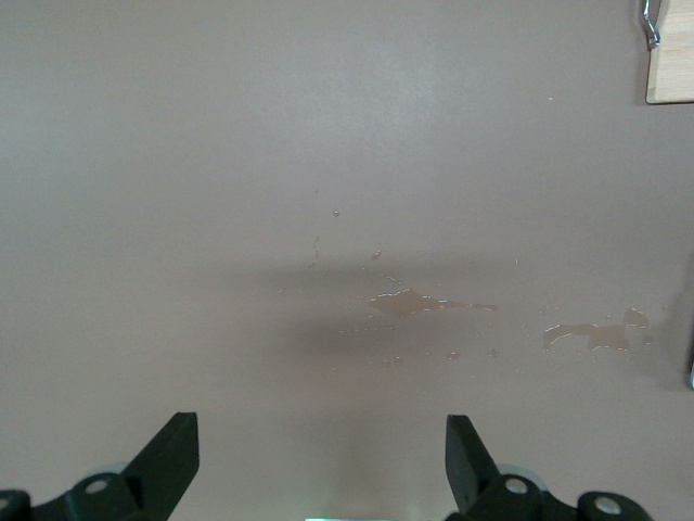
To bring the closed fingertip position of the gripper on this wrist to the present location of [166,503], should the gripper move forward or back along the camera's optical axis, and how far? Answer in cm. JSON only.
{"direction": "back", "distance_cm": 4.1}

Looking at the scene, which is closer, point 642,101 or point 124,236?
point 642,101

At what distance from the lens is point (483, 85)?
19.88 inches

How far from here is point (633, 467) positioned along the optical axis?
606 mm

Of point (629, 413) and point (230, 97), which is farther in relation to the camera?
point (629, 413)

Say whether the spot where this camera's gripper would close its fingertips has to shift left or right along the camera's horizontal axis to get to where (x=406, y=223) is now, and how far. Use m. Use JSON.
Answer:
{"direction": "right", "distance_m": 0.082}

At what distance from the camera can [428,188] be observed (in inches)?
21.06

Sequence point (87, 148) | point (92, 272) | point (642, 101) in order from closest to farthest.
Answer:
point (642, 101)
point (87, 148)
point (92, 272)

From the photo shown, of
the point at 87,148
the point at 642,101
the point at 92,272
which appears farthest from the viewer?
the point at 92,272

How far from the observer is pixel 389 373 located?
593 millimetres

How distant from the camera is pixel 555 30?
488 millimetres

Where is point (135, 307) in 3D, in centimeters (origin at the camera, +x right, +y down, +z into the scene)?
(-30.3, 6.0, 58.8)

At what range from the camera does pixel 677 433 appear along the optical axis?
591mm

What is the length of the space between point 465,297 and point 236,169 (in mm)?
345

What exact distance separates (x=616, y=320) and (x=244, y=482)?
1.929 ft

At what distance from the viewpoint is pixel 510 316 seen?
0.57 metres

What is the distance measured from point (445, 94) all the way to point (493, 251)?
0.21m

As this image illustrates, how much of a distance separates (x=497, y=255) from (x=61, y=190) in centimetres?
58.5

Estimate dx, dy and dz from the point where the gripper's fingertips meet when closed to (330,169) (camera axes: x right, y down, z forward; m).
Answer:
(-0.015, -0.183, 0.371)

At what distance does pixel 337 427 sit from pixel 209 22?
1.845ft

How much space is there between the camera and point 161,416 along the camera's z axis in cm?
62.4

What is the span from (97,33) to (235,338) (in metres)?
0.42

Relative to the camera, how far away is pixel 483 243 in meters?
0.55

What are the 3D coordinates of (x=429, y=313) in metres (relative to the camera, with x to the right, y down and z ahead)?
(0.108, 0.065, 0.571)

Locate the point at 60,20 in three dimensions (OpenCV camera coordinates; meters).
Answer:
(-0.354, -0.299, 0.510)

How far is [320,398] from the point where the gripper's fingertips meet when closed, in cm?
46.2

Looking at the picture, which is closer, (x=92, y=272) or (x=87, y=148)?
(x=87, y=148)
